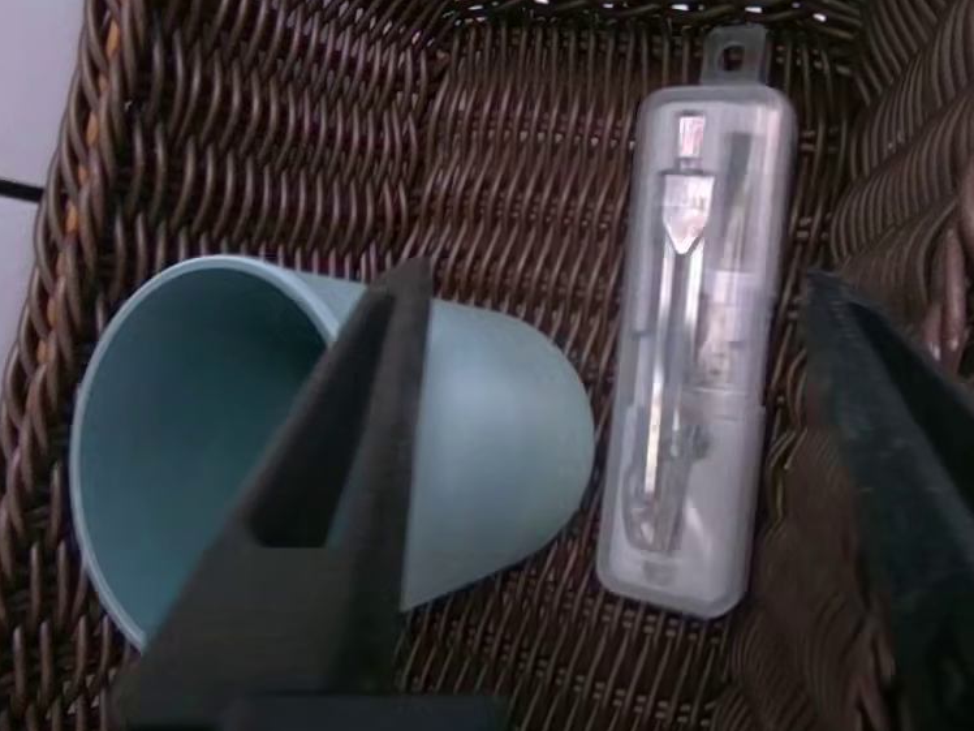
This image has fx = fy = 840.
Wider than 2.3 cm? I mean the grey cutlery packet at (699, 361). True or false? True.
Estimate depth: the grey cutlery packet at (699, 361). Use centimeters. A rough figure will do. About 21 cm from the camera.
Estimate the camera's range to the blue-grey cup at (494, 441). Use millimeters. The blue-grey cup at (494, 441) sits about 174 mm away.
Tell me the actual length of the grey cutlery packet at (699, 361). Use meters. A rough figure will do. Approximately 0.15 m.
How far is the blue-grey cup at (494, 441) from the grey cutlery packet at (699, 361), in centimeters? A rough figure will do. Around 7 cm.
